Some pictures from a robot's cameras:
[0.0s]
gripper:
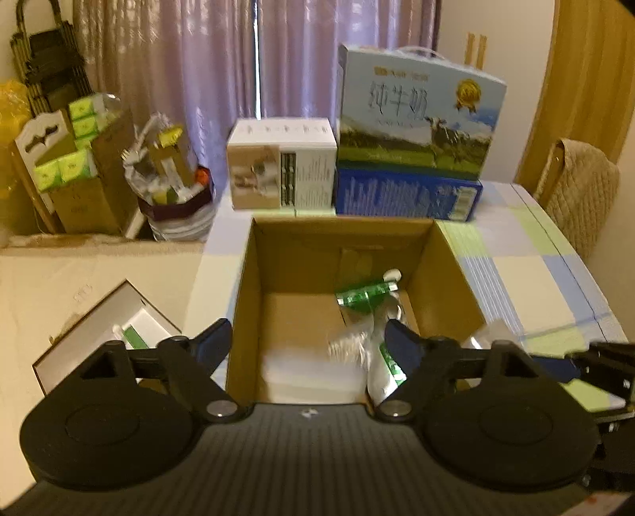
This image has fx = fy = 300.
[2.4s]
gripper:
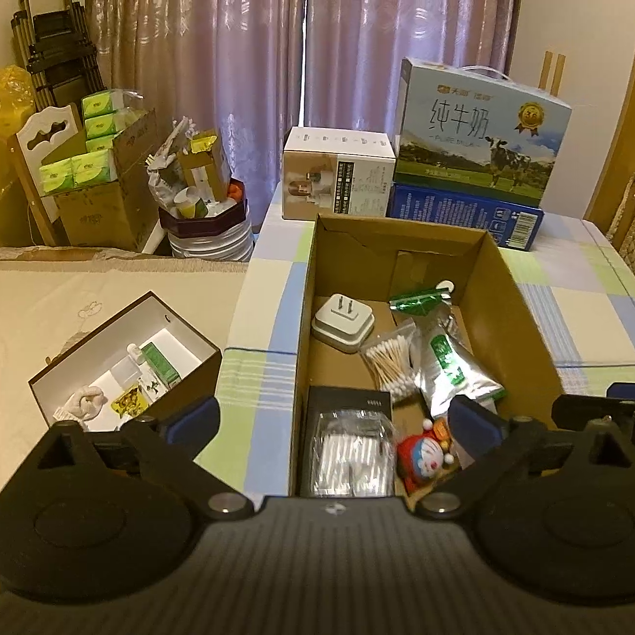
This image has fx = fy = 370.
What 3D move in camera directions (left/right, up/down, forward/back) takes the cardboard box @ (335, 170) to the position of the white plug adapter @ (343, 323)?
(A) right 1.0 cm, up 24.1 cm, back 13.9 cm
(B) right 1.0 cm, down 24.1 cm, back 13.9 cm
(B)
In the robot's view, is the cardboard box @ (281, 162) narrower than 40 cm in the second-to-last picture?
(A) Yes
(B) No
(A)
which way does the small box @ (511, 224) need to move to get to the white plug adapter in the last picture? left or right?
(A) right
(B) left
(B)
